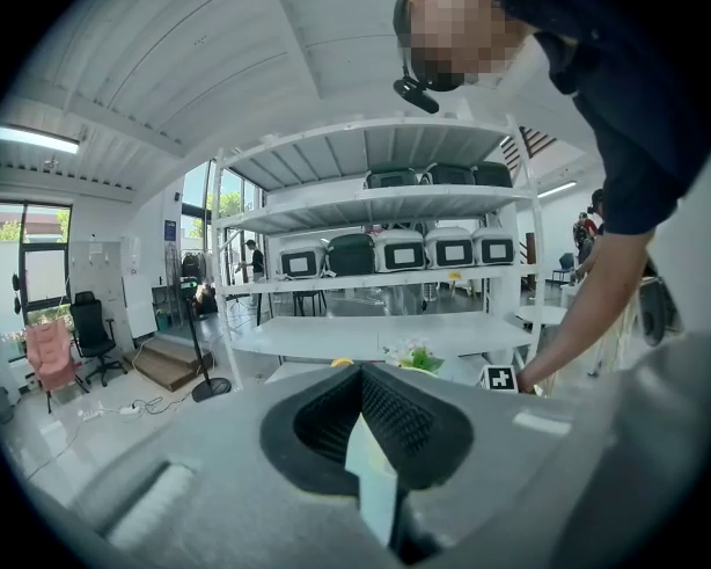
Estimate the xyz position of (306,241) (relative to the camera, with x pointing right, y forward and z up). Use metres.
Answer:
(-0.297, 1.013, 0.258)

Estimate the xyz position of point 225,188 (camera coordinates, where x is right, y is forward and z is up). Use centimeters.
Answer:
(-403.6, 422.9, 293.6)

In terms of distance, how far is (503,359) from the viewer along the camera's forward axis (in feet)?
3.57

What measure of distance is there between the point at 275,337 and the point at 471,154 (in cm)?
196.1

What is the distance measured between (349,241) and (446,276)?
0.57 meters

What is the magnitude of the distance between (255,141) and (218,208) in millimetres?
1374

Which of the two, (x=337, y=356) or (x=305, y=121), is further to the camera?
(x=305, y=121)

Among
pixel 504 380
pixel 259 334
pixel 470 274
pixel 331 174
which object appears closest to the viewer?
pixel 504 380

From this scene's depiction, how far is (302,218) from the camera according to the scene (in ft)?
3.63

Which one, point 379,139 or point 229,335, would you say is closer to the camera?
point 379,139

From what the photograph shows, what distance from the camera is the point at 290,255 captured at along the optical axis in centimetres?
103.2

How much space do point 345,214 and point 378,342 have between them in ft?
2.80

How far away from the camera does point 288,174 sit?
3.943 ft

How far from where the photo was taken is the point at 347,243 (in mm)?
1004

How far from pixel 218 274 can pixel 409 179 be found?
1.29 meters

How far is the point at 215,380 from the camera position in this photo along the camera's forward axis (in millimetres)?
1436

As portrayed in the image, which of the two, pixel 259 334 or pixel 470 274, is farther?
pixel 259 334

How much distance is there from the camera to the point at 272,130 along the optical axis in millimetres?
1410

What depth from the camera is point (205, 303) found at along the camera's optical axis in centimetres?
344.2

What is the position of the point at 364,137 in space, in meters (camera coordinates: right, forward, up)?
(0.049, 0.842, 0.870)

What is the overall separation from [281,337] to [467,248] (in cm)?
130.5

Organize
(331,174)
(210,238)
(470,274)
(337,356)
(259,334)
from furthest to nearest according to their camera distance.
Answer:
1. (210,238)
2. (331,174)
3. (259,334)
4. (337,356)
5. (470,274)

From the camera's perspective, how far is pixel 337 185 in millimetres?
1377
